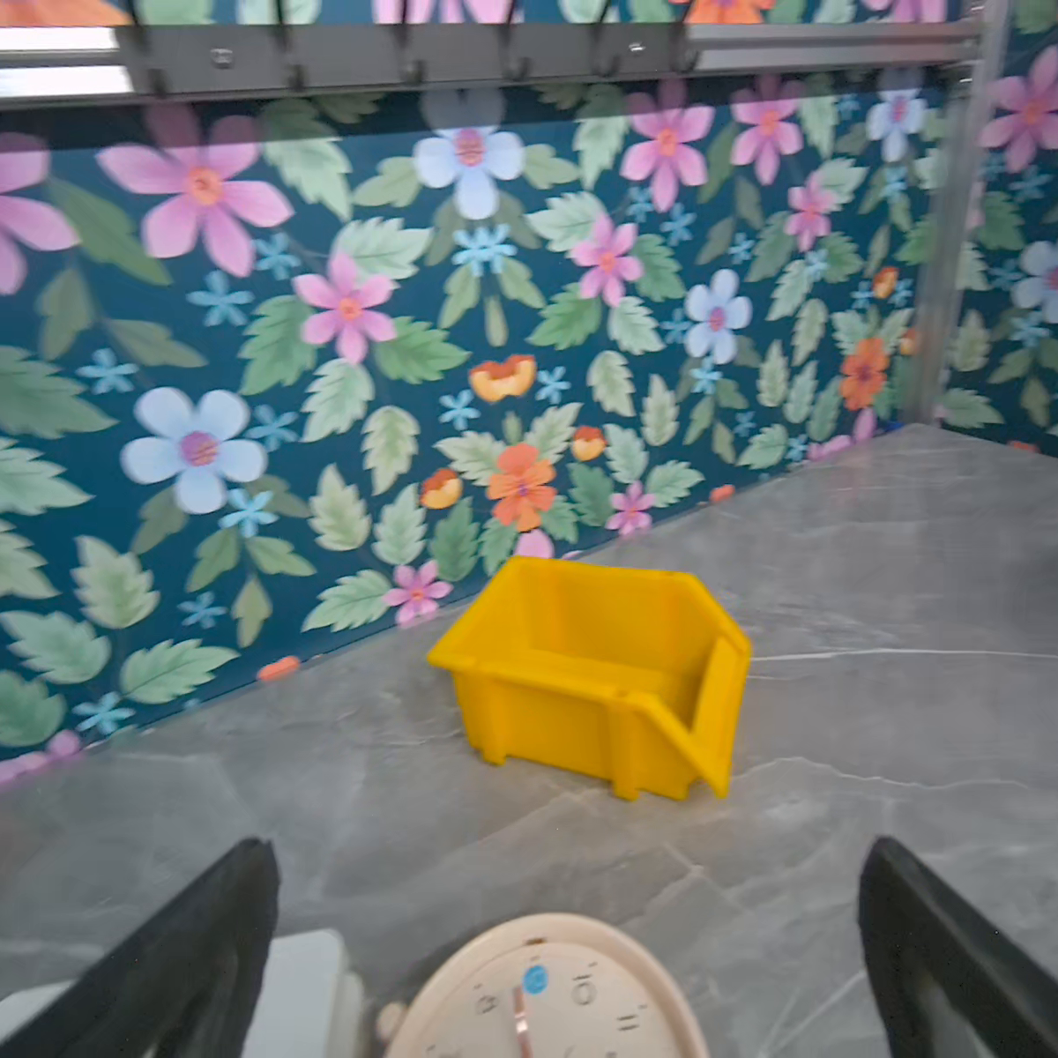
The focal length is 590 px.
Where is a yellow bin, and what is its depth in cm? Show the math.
Pixel: (572, 703)
Edges: (433, 648), (741, 701)
Size in pixels = sqrt((741 - 433)**2 + (701 - 648)**2) = 313 px
Actual size ~ 19.5 cm
Depth = focal length * actual size / size in pixels = 590 * 19.5 / 313 = 36.8 cm
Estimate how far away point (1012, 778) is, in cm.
34.4
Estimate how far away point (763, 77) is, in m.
0.578
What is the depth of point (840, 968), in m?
0.270
